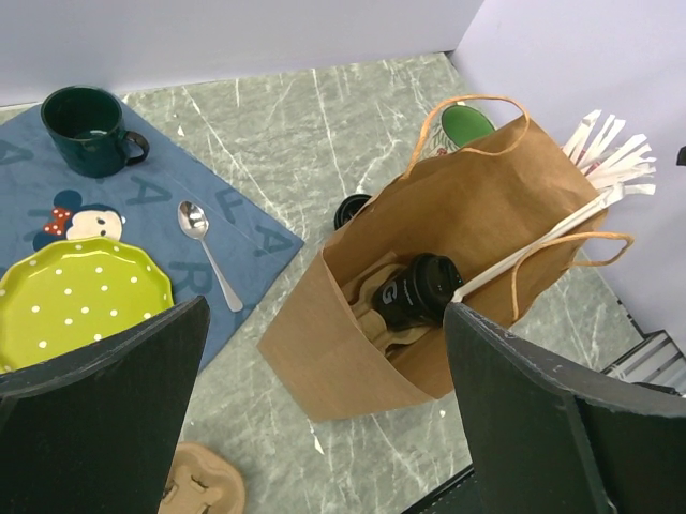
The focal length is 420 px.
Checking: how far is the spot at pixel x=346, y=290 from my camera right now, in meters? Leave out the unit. 0.588
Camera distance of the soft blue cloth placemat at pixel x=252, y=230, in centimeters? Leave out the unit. 60.7
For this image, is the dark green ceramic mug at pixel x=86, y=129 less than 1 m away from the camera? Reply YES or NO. YES
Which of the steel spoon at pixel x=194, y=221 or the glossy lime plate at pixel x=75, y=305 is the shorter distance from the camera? glossy lime plate
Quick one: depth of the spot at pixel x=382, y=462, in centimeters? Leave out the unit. 52.7
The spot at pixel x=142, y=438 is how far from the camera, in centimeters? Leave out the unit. 10.2
